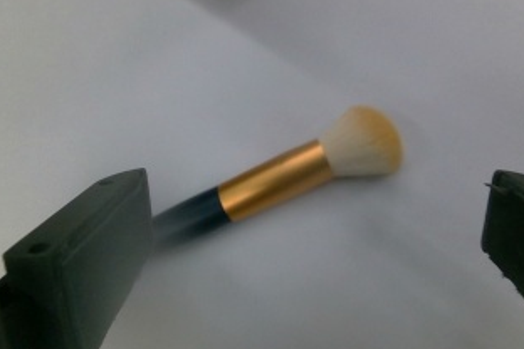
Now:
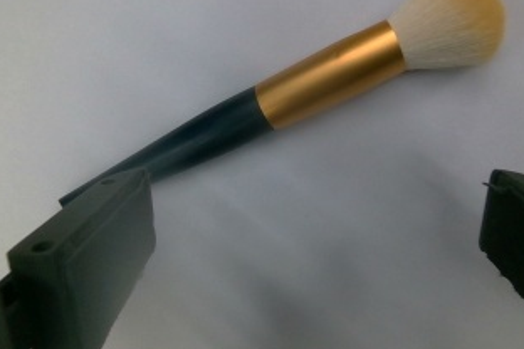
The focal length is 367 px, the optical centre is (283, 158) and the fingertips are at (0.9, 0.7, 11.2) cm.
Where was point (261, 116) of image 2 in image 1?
[221, 209]
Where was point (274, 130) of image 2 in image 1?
[232, 222]
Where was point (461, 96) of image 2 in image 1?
[380, 198]
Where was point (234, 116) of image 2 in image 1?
[200, 208]
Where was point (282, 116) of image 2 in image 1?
[238, 210]
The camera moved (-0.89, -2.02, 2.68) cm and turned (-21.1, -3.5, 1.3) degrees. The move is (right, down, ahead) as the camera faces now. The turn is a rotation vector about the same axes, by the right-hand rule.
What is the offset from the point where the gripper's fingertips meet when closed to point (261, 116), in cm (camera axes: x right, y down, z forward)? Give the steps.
In image 1: (221, 209)
Lens distortion: small
Without the rotation = (221, 209) rotated by (21.1, 3.5, -1.3) degrees = (243, 73)
Parallax in y = 73 - 116 = -43 px
Pixels from centre = 73 - 158 = -85 px
Depth = (focal length * move down - pixels from centre * move ahead) / parallax = (367 * (-2.02) - (-85) * 2.68) / (-43) = (-741.34 - (-227.8)) / (-43) = -513.54 / (-43) = 11.9 cm
Right of the camera = (x - centre x) * depth / focal length = (261 - 283) * 11.9 / 367 = -0.7 cm
Down from the camera = (y - centre y) * depth / focal length = (116 - 158) * 11.9 / 367 = -1.4 cm
From the fingertips = (right, down, depth) - fingertips = (-0.7, -1.4, 11.9) - (0.9, 0.7, 11.2) = (-1.6, -2.1, 0.7) cm
Is that point where the fingertips would close? maybe
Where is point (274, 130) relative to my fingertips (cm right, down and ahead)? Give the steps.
In image 1: (232, 222)
Lens distortion: small
Without the rotation = (232, 222) rotated by (21.1, 3.5, -1.3) degrees = (255, 86)
Parallax in y = 86 - 130 = -44 px
Pixels from centre = 86 - 158 = -72 px
Depth = (focal length * move down - pixels from centre * move ahead) / parallax = (367 * (-2.02) - (-72) * 2.68) / (-44) = (-741.34 - (-192.96)) / (-44) = -548.38 / (-44) = 12.5 cm
Right of the camera = (x - centre x) * depth / focal length = (274 - 283) * 12.5 / 367 = -0.3 cm
Down from the camera = (y - centre y) * depth / focal length = (130 - 158) * 12.5 / 367 = -1.0 cm
From the fingertips = (right, down, depth) - fingertips = (-0.3, -1.0, 12.5) - (0.9, 0.7, 11.2) = (-1.2, -1.7, 1.3) cm
Is that point where the fingertips would close? no
